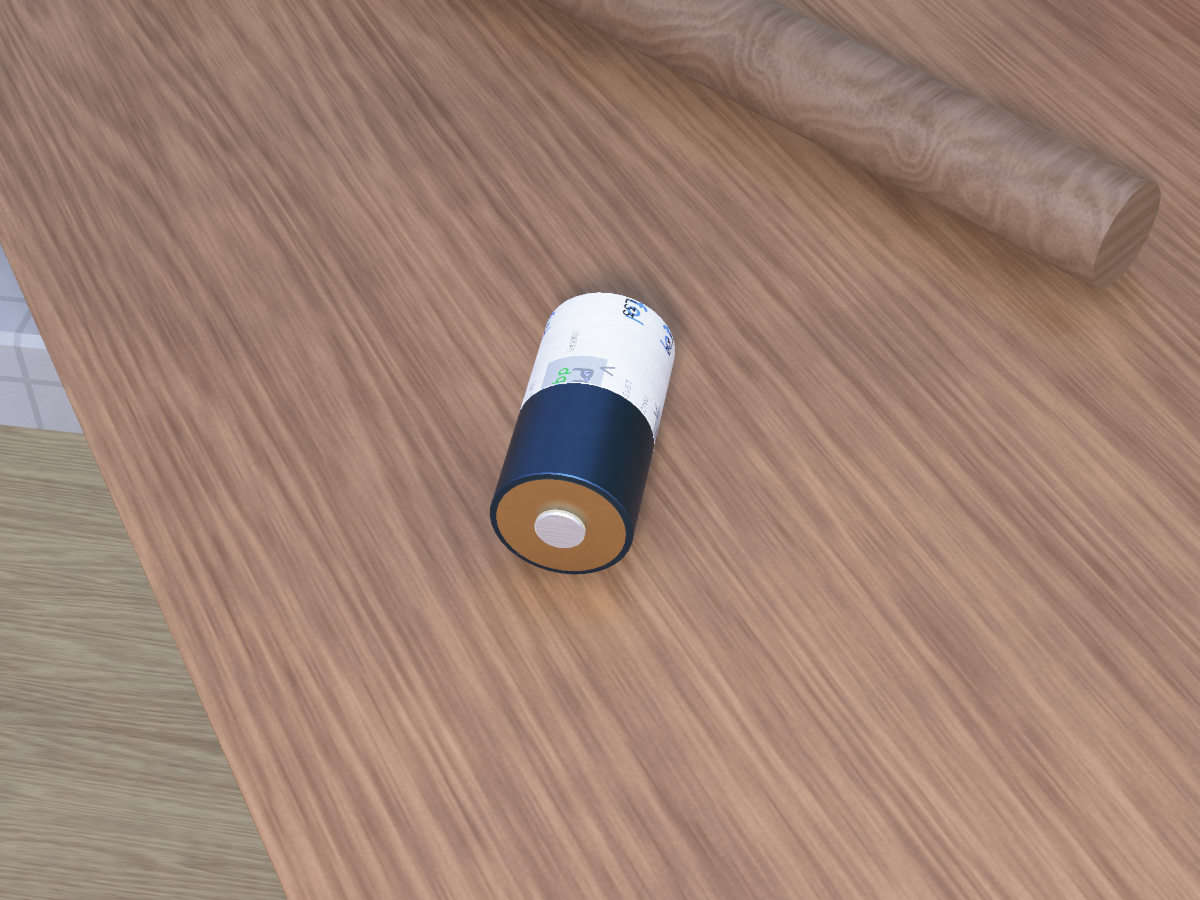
the battery at column 585, row 435 observed depth ... 32.3 cm
the spot at pixel column 846, row 88 → the battery at column 585, row 435 length ... 12.8 cm
further back: the spot at pixel column 578, row 542 or the spot at pixel column 926, row 57 ... the spot at pixel column 926, row 57
the spot at pixel column 530, row 458 z distance from camera ... 32.1 cm
viewer distance to the spot at pixel column 1066, row 164 ... 38.2 cm
the spot at pixel column 1066, row 164–the spot at pixel column 926, row 57 distance ... 8.5 cm
the spot at pixel column 808, row 291 depth (from camera) ... 39.2 cm
depth to the spot at pixel column 812, row 334 ... 38.2 cm
